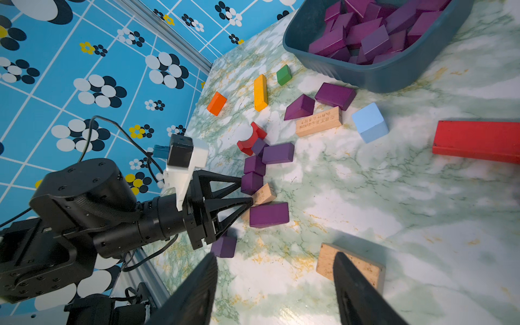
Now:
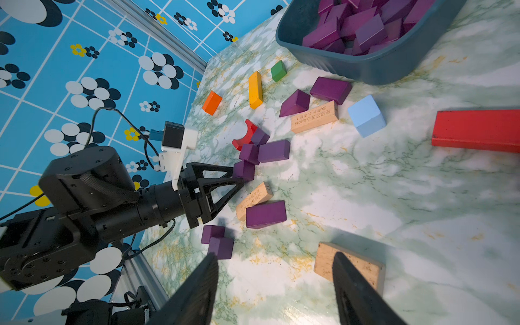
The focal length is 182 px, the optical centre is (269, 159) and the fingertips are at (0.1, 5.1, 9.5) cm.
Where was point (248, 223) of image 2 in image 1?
[251, 223]
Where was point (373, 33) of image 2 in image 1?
[378, 43]
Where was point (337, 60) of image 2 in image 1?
[343, 68]
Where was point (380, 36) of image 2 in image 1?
[385, 46]
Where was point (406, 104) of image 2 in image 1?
[409, 113]
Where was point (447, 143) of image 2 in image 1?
[447, 152]
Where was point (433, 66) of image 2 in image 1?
[435, 77]
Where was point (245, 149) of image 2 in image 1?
[249, 152]
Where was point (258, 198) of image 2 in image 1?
[262, 198]
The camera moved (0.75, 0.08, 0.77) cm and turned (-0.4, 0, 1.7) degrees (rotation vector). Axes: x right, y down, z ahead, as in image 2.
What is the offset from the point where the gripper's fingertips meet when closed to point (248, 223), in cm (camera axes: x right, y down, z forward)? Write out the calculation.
Same point in image 1: (251, 223)
Lens distortion: small
With the camera's turn undone = (251, 223) rotated by (0.4, 0, -1.7) degrees = (253, 222)
Shift in x = 253 - 248 = 5 px, too small to triangulate
Depth ≈ 27.5 cm
Right of the camera ≈ -3.3 cm
Down from the camera ≈ 9.2 cm
From the fingertips = (right, down, depth) - fingertips = (-3.3, 9.2, 27.5) - (0.1, 5.1, 9.5) = (-3.4, 4.1, 18.0) cm
Between the fingers? no
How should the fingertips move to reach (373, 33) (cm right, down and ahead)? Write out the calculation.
Same point in image 1: (378, 43)
Lens distortion: small
With the camera's turn undone = (378, 43) rotated by (0.4, 0, -1.7) degrees = (375, 38)
Shift in y = 38 - 33 = 5 px, too small to triangulate
Depth ≈ 22.3 cm
Right of the camera ≈ 12.7 cm
Down from the camera ≈ -14.4 cm
From the fingertips = (right, down, depth) - fingertips = (12.7, -14.4, 22.3) - (0.1, 5.1, 9.5) = (12.6, -19.5, 12.8) cm
Between the fingers? no
